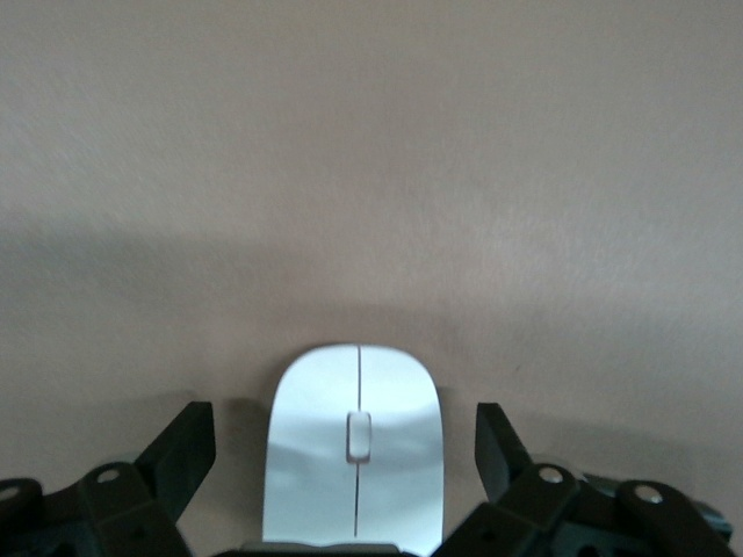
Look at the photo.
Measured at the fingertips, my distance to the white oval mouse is 3.1 cm.
